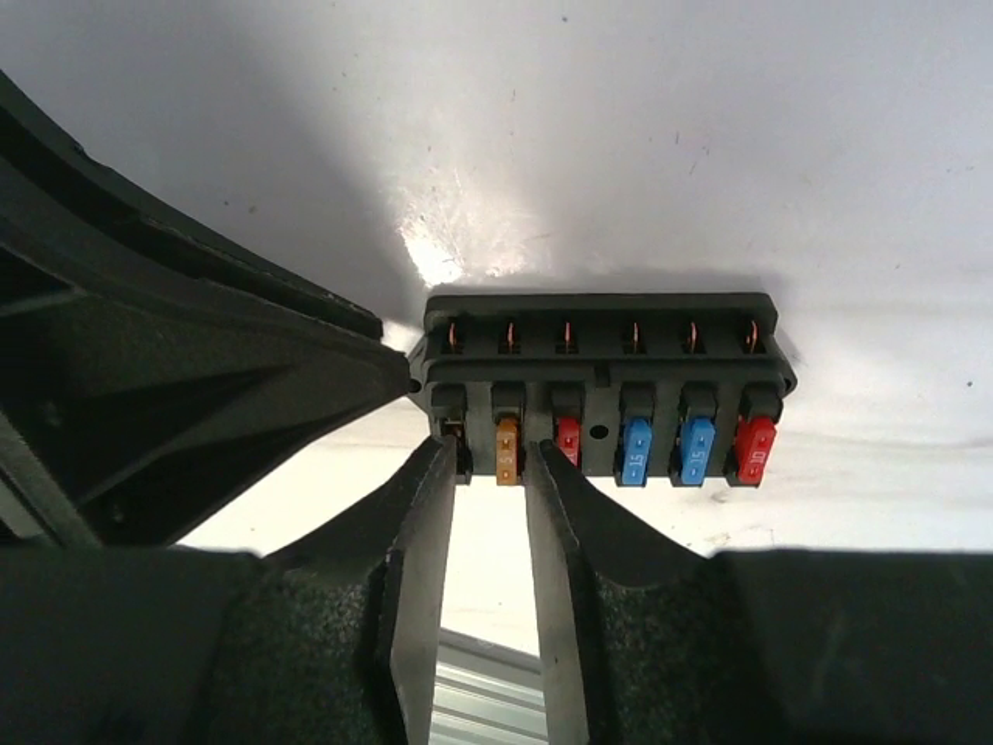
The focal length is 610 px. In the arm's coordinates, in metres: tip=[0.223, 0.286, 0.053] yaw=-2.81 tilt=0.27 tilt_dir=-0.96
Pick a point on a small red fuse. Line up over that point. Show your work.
Small red fuse: pixel (570, 426)
Going straight down, the gripper lands at: (483, 418)
Error right in the picture: about 0.022 m
Error up in the picture: about 0.004 m
Picture right, in the arm's axes = (cos(yaw), sin(yaw)) = (cos(-2.81), sin(-2.81)) = (-0.946, -0.326)
Picture up, in the arm's axes = (-sin(yaw), cos(yaw)) = (0.326, -0.946)
Move = error right * picture right + error up * picture up = 0.022 * (-0.946, -0.326) + 0.004 * (0.326, -0.946) = (-0.020, -0.011) m
Goal = tip + move = (0.223, 0.286) + (-0.020, -0.011) = (0.203, 0.275) m
Length of the move = sqrt((-0.020)^2 + (-0.011)^2) = 0.023 m
Already lined up (within 0.02 m)? 0.023 >= 0.02, so no
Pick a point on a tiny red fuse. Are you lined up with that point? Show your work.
Tiny red fuse: pixel (756, 435)
Going straight down, the gripper lands at: (483, 418)
Error right in the picture: about 0.068 m
Error up in the picture: about 0.003 m
Picture right, in the arm's axes = (cos(yaw), sin(yaw)) = (cos(-2.81), sin(-2.81)) = (-0.946, -0.326)
Picture up, in the arm's axes = (-sin(yaw), cos(yaw)) = (0.326, -0.946)
Move = error right * picture right + error up * picture up = 0.068 * (-0.946, -0.326) + 0.003 * (0.326, -0.946) = (-0.063, -0.025) m
Goal = tip + move = (0.223, 0.286) + (-0.063, -0.025) = (0.160, 0.261) m
Length of the move = sqrt((-0.063)^2 + (-0.025)^2) = 0.068 m
Lined up (within 0.02 m)? 0.068 >= 0.02, so no
